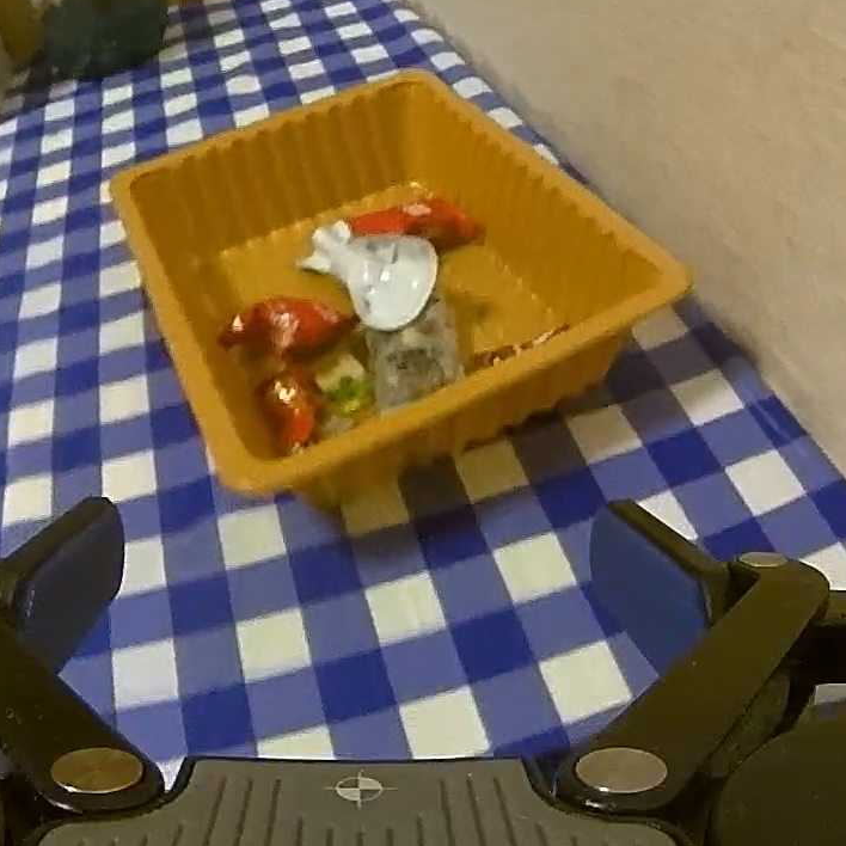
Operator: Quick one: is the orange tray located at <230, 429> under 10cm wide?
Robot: no
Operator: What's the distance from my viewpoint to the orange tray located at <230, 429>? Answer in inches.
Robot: 13.7in
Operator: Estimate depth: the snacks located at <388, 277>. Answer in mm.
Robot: 454mm
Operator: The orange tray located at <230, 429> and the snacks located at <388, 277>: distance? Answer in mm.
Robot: 139mm
